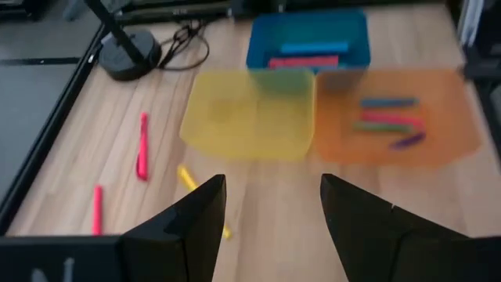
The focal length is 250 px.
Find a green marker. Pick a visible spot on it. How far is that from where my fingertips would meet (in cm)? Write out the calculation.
Where the fingertips would meet: pixel (276, 187), depth ≈ 11.0 cm
Green marker: pixel (362, 125), depth ≈ 38.7 cm
Ahead = object depth − fingertip depth = 38.7 − 11.0 = 27.7 cm
Right of the fingertips ≈ 15.9 cm
Down from the fingertips ≈ -4.6 cm
Total distance = √(ahead² + right² + down²) = √(27.7² + 15.9² + (-4.6)²) = 32.3 cm
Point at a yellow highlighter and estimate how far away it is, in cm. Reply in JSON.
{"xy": [183, 175], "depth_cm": 39.2}
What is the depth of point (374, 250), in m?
0.069
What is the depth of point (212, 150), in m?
0.392
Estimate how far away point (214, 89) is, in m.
0.429
